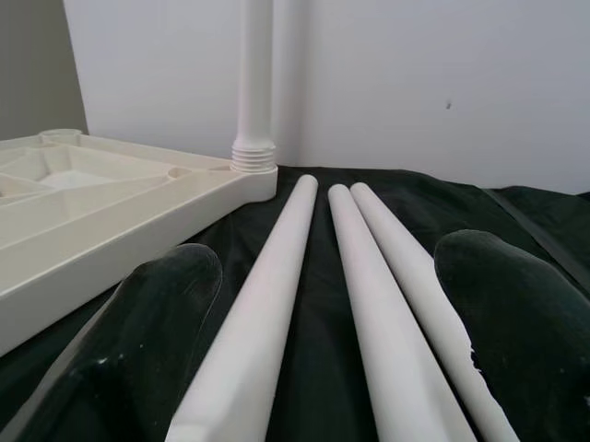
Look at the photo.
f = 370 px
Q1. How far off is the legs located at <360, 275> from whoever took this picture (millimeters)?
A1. 220

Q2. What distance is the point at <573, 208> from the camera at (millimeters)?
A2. 451

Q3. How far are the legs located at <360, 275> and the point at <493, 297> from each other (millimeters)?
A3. 147

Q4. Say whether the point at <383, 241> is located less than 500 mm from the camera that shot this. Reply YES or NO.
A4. YES.

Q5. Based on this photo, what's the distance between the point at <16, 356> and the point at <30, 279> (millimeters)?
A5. 40

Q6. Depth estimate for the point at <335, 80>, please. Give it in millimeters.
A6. 513

